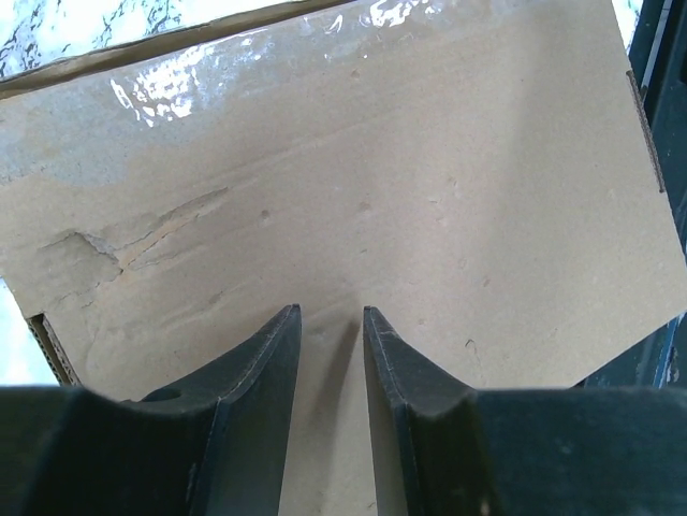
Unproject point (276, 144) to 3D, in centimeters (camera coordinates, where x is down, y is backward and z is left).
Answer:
(-4.2, -14.7, 2.5)

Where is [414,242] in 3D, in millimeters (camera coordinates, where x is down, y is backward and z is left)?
(-8, -164, -27)

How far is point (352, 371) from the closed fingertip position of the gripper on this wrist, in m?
0.025

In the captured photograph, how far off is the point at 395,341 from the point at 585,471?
7.8cm

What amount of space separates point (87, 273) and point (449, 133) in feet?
0.455

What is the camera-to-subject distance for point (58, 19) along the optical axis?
177 mm

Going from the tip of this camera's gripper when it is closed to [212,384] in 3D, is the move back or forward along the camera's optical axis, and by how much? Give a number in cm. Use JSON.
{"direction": "back", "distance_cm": 6.9}

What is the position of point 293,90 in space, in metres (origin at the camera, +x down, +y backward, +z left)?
(-0.061, -0.149, 0.019)

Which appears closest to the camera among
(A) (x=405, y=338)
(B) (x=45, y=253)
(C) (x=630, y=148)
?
(B) (x=45, y=253)

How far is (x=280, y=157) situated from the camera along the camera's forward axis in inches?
5.83

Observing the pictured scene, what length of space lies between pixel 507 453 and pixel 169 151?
13.7 cm

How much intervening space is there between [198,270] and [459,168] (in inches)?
4.23

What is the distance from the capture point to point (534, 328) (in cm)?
18.0

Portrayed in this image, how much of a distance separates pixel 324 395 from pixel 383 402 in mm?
91

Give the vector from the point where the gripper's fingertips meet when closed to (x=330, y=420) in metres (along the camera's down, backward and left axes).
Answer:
(0.040, -0.006, 0.000)

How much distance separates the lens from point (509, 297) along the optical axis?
0.176m

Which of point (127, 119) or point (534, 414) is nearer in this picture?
point (534, 414)

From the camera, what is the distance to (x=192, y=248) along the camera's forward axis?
0.460 feet

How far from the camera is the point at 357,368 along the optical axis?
15.8 centimetres

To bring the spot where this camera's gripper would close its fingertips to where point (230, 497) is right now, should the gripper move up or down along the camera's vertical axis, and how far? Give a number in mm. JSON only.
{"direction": "down", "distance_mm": 20}

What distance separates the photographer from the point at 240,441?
7.1 centimetres

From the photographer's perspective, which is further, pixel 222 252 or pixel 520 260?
pixel 520 260

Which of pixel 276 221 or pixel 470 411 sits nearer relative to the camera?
pixel 470 411

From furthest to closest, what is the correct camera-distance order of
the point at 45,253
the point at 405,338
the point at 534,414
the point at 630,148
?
the point at 630,148 → the point at 405,338 → the point at 45,253 → the point at 534,414

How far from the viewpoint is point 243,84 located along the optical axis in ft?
0.471

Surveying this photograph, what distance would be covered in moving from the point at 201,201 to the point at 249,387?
82 millimetres

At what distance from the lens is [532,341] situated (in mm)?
180
